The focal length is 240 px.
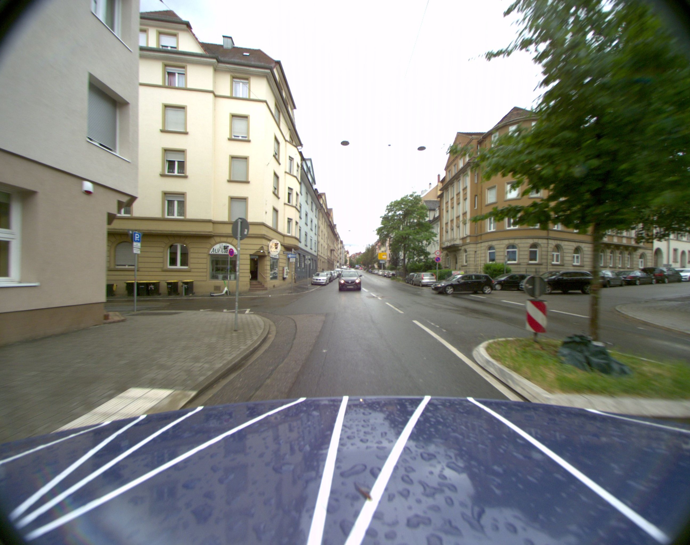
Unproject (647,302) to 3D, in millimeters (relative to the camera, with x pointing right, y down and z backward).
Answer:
(16526, 1523, -13306)

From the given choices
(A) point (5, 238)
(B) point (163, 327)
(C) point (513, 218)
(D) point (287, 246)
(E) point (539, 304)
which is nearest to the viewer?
(C) point (513, 218)

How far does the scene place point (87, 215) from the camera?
6.21 m

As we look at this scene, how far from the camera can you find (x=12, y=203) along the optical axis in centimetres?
513

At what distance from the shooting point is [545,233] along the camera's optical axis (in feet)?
12.1

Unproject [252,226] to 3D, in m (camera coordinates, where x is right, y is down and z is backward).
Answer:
(-7.12, -3.70, -18.42)

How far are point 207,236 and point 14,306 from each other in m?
14.2

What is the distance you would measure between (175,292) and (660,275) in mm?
45128

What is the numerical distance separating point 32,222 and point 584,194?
33.3 ft

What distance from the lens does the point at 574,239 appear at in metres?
3.83

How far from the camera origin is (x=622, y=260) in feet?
98.8

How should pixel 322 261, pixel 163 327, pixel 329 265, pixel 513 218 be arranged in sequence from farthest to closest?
pixel 329 265, pixel 322 261, pixel 163 327, pixel 513 218

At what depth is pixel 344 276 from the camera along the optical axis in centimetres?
2169

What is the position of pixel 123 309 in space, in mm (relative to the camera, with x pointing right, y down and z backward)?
(-11118, 1685, -12069)

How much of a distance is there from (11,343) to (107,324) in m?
2.22

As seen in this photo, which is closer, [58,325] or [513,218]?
[513,218]

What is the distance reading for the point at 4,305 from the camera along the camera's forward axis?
4.80 meters

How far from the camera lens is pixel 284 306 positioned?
40.5 feet

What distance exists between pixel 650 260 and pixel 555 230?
1882 inches

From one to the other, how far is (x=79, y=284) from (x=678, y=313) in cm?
2140

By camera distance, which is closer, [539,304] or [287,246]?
[539,304]

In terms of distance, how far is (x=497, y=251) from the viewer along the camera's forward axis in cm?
2643

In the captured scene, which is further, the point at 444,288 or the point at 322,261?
the point at 322,261
